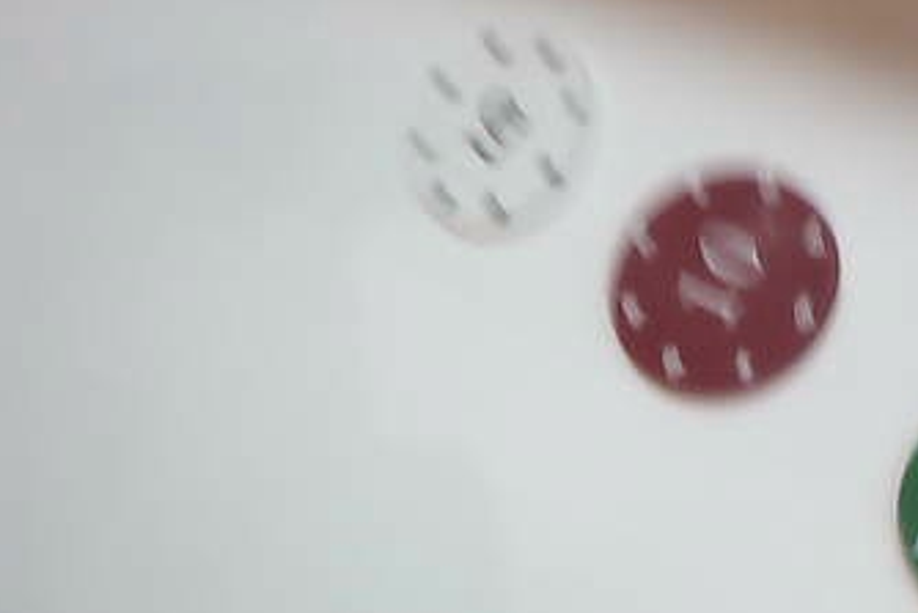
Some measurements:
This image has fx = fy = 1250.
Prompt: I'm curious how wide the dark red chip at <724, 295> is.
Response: 0.04 m.

